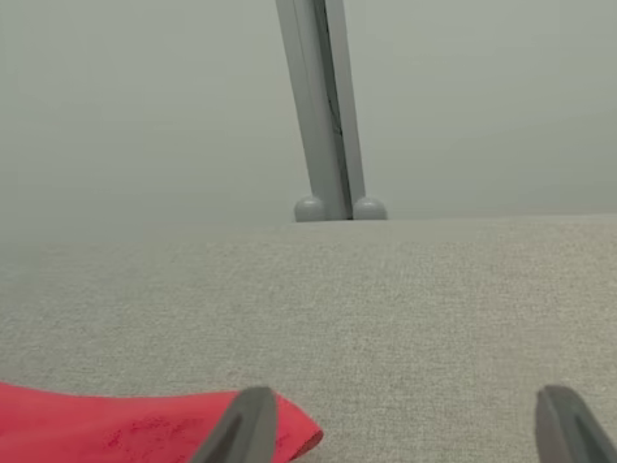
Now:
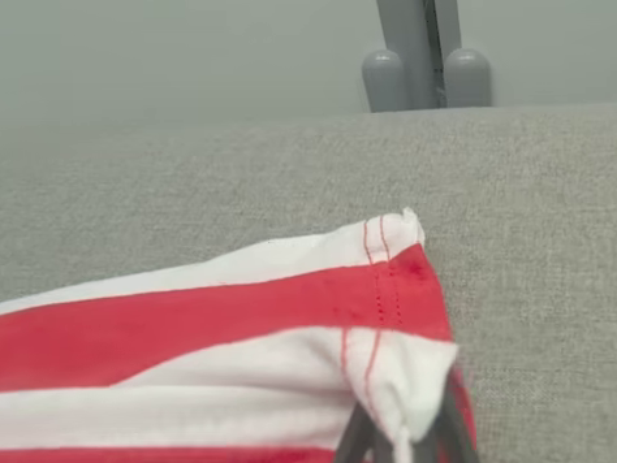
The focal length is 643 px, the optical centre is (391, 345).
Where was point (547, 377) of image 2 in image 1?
[395, 312]
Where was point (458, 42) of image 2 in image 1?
[364, 192]
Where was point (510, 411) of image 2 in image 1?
[378, 323]
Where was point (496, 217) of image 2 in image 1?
[376, 259]
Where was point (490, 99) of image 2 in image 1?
[386, 232]
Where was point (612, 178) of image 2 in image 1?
[435, 244]
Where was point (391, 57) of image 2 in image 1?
[315, 202]
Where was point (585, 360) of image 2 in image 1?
[412, 306]
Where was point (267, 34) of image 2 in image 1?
[225, 182]
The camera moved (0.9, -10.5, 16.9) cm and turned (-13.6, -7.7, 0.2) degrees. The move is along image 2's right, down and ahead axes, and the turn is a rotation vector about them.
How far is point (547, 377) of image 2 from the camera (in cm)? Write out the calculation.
Same point in image 1: (395, 312)
Lens distortion: small
Corrected for the turn = (395, 312) rotated by (13.6, 7.7, -0.2) degrees = (484, 152)
Shift in y = 152 - 377 = -225 px
Pixels from centre = 152 - 345 = -193 px
Depth = (focal length * move down - pixels from centre * move ahead) / shift = (643 * (-10.5) - (-193) * 16.9) / (-225) = (-6751.5 - (-3261.7)) / (-225) = -3489.8 / (-225) = 15.5 cm
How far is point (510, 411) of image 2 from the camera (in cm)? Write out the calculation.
Same point in image 1: (378, 323)
Lens distortion: small
Corrected for the turn = (378, 323) rotated by (13.6, 7.7, -0.2) degrees = (466, 165)
Shift in y = 165 - 411 = -246 px
Pixels from centre = 165 - 345 = -180 px
Depth = (focal length * move down - pixels from centre * move ahead) / shift = (643 * (-10.5) - (-180) * 16.9) / (-246) = (-6751.5 - (-3042)) / (-246) = -3709.5 / (-246) = 15.1 cm
